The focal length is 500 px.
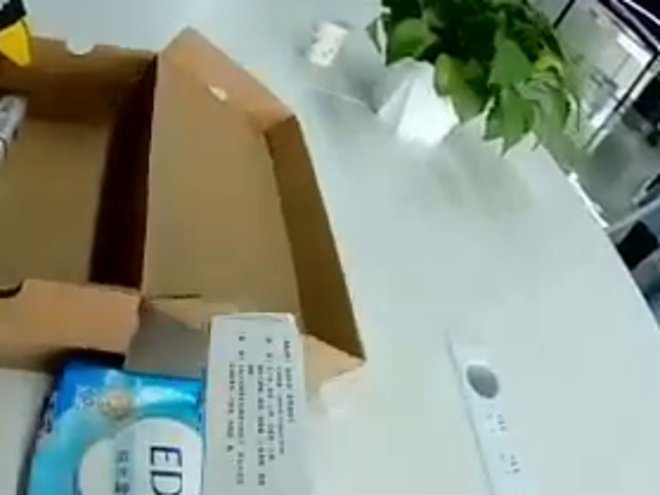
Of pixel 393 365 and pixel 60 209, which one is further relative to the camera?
pixel 393 365

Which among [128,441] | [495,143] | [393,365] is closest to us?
[128,441]

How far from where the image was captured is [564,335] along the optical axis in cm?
59.9

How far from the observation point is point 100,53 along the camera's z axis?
0.407 m

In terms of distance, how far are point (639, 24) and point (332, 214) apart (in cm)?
663.6

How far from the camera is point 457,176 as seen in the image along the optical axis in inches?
29.92

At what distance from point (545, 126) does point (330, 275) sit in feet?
1.442

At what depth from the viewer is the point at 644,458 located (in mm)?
515

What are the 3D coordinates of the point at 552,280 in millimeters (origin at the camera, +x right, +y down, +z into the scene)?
(328, 40, 684)

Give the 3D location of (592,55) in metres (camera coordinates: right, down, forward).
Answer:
(3.431, -2.524, 5.500)

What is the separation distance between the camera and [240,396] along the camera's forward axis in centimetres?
12.8

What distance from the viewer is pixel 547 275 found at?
683 mm

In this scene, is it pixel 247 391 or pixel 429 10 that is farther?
pixel 429 10

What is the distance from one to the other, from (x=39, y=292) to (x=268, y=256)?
7.73 inches

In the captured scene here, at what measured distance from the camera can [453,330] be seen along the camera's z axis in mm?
488

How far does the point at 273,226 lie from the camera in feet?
1.395

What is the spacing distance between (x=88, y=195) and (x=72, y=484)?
10.13 inches

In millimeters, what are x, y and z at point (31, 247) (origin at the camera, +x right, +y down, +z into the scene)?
(-219, -5, 325)

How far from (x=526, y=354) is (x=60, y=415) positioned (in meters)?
0.472

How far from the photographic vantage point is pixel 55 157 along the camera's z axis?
1.315 ft

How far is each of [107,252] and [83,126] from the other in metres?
0.173

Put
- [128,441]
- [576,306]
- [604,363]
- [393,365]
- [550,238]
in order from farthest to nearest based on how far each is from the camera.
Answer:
[550,238] > [576,306] > [604,363] > [393,365] > [128,441]

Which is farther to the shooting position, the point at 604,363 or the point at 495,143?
the point at 495,143
